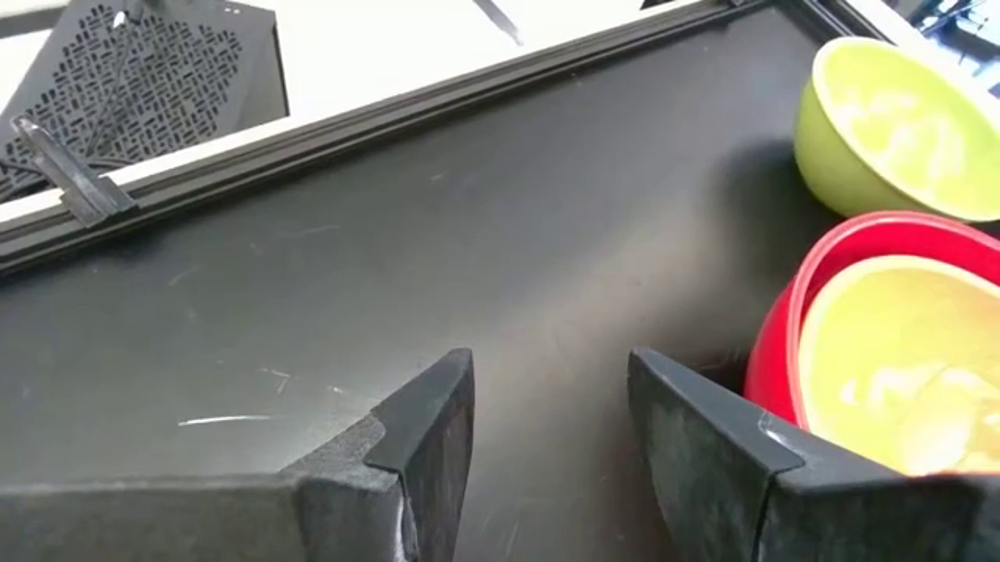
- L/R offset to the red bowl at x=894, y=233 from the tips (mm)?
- I'd say 215 mm to the right.
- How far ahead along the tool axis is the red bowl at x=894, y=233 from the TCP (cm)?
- That'd be 18.7 cm.
